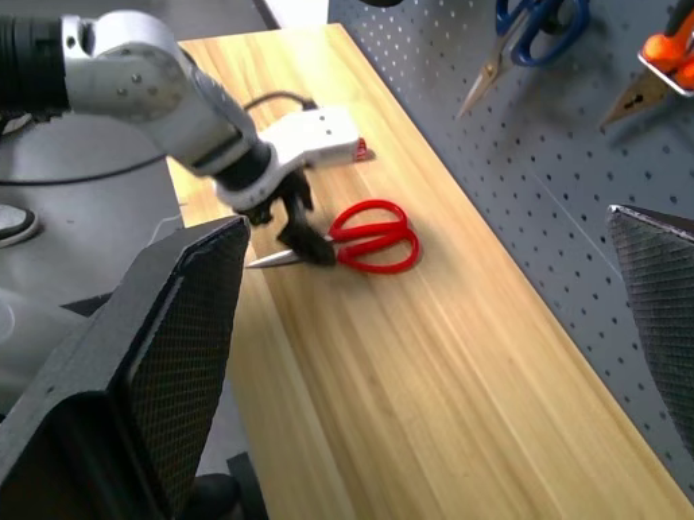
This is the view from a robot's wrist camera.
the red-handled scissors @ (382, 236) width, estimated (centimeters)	8.3
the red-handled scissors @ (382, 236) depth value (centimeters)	53.6
